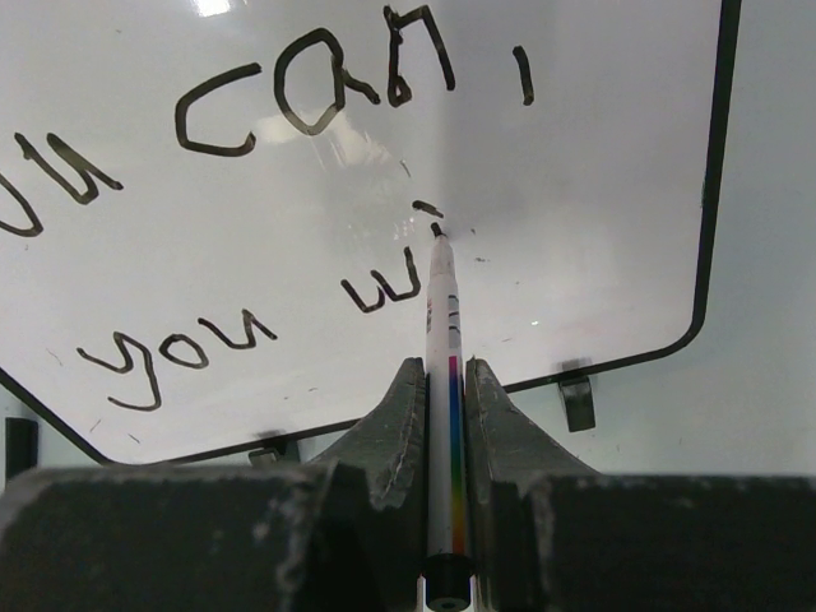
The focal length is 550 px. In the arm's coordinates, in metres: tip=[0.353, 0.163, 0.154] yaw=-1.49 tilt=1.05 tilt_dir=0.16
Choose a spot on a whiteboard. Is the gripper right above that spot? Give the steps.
Whiteboard: at (194, 102)
Where the gripper would land: (450, 371)
Offset right in the image ≈ -0.075 m
Offset up in the image ≈ 0.079 m
Image right, in the arm's axes = (cos(yaw), sin(yaw)) = (cos(-1.49), sin(-1.49)) = (0.081, -0.997)
Image up, in the arm's axes = (-sin(yaw), cos(yaw)) = (0.997, 0.081)
Move = offset right × image right + offset up × image up = -0.075 × (0.081, -0.997) + 0.079 × (0.997, 0.081) = (0.073, 0.081) m
Target = tip + move = (0.353, 0.163) + (0.073, 0.081) = (0.426, 0.244) m
Length of the move = √(0.073² + 0.081²) = 0.109 m
Lined up (within 0.02 m)? 0.109 ≥ 0.02, so no
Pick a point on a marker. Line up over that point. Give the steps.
Marker: at (449, 566)
Where the gripper would land: (450, 371)
Offset right in the image ≈ 0.008 m
Offset up in the image ≈ -0.034 m
Image right, in the arm's axes = (cos(yaw), sin(yaw)) = (cos(-1.49), sin(-1.49)) = (0.081, -0.997)
Image up, in the arm's axes = (-sin(yaw), cos(yaw)) = (0.997, 0.081)
Move = offset right × image right + offset up × image up = 0.008 × (0.081, -0.997) + (-0.034) × (0.997, 0.081) = (-0.033, -0.011) m
Target = tip + move = (0.353, 0.163) + (-0.033, -0.011) = (0.320, 0.152) m
Length of the move = √((-0.033)² + (-0.011)²) = 0.035 m
Lined up to begin with (within 0.02 m)? 0.035 ≥ 0.02, so no
